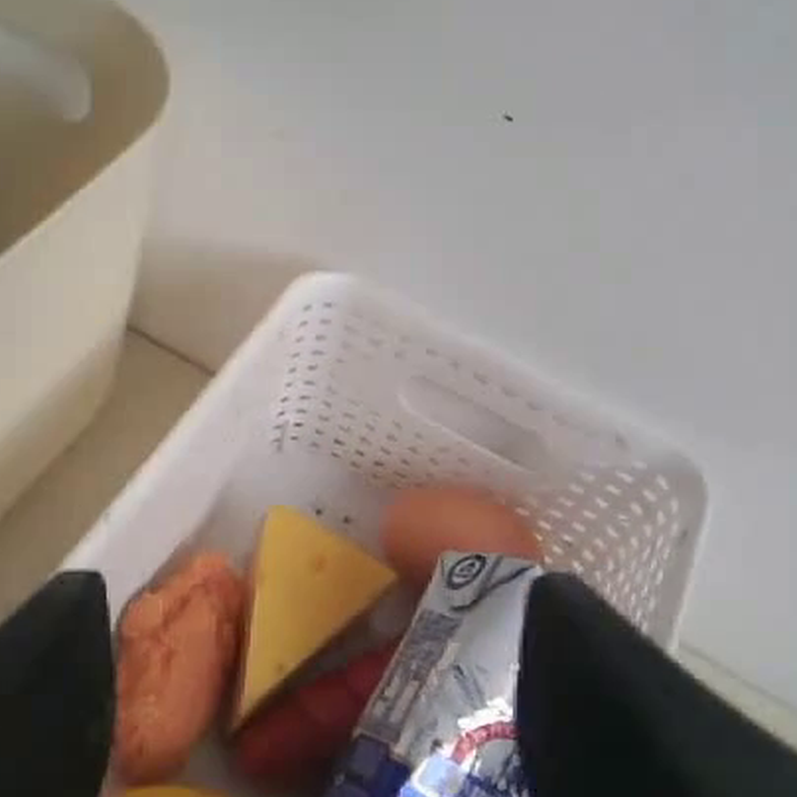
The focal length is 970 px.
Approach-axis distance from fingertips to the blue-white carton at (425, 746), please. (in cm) 10.1 centimeters.
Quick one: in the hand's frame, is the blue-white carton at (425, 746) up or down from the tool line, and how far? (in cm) Down by 10.5 centimeters.
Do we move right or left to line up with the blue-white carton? Right.
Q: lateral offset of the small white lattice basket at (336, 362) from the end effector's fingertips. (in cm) Right by 1.0 centimeters.
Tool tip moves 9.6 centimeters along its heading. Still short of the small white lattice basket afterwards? Yes.
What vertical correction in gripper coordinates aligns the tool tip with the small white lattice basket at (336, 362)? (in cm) Down by 4.3 centimeters.
